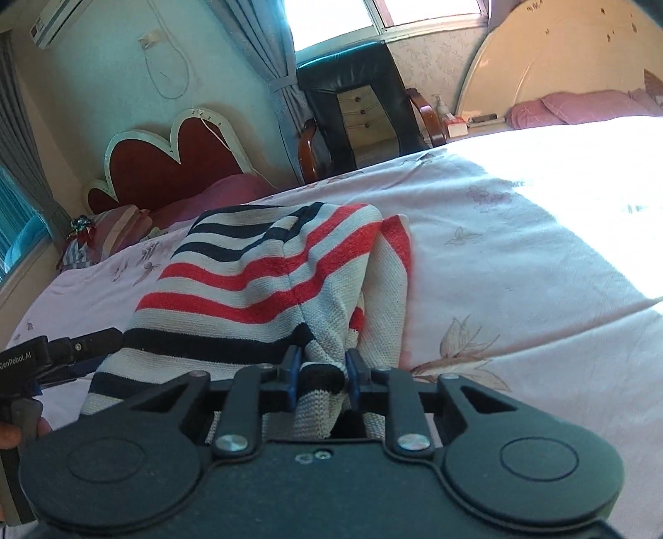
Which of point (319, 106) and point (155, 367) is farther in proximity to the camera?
point (319, 106)

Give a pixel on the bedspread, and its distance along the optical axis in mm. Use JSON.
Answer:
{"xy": [560, 174], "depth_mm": 228}

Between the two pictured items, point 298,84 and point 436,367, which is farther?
point 298,84

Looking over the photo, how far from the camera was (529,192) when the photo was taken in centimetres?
23.0

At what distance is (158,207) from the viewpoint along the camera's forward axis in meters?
1.768

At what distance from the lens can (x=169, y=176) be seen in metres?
1.623

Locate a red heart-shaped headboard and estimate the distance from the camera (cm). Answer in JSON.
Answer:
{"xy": [166, 166], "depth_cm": 158.2}

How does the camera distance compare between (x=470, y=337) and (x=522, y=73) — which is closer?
(x=470, y=337)

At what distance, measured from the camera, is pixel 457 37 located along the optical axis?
1.014m

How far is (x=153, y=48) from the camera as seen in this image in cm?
111.1

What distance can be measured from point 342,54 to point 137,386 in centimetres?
144.1

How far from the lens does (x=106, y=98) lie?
1.303 m

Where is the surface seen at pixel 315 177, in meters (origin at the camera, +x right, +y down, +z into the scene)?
(-0.040, -0.412, 1.137)

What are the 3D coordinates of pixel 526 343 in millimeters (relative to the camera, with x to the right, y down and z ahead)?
(114, 33, 148)

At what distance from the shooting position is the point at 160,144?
58.59 inches

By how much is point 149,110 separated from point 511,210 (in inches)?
75.19

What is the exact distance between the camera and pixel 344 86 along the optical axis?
46.42 inches

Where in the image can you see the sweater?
(265, 282)

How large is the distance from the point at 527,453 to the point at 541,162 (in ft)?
1.055

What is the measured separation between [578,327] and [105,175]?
2478mm
